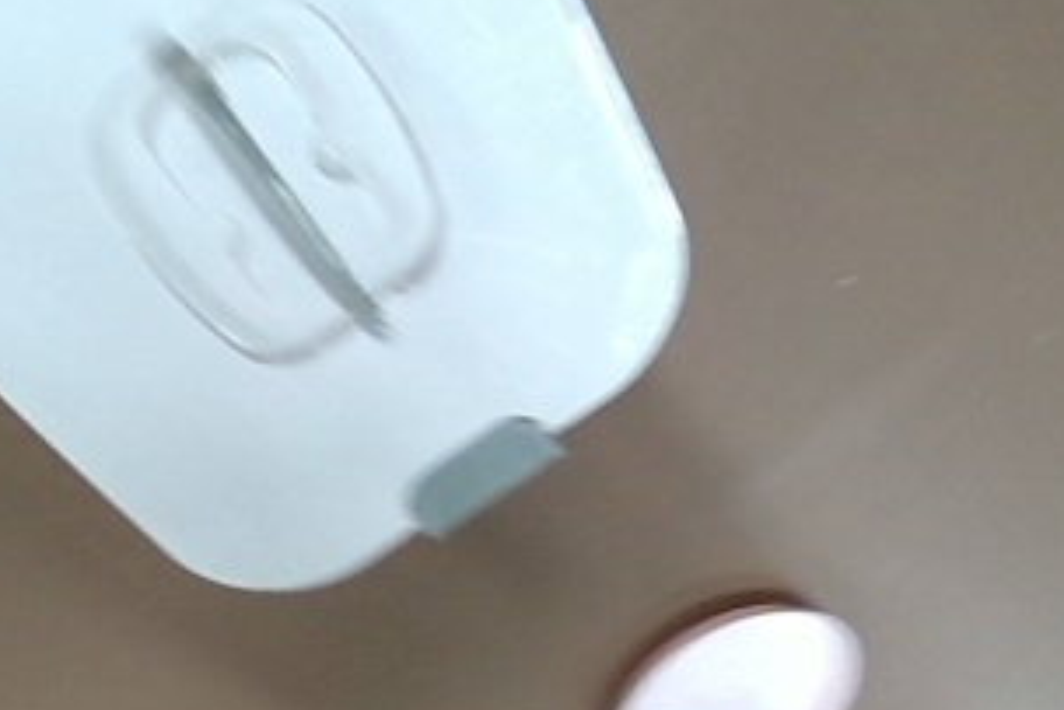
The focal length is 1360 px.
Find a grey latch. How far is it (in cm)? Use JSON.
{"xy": [516, 445], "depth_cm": 54.8}
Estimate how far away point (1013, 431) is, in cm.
87.8
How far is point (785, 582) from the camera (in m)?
0.899
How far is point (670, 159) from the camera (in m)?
0.674
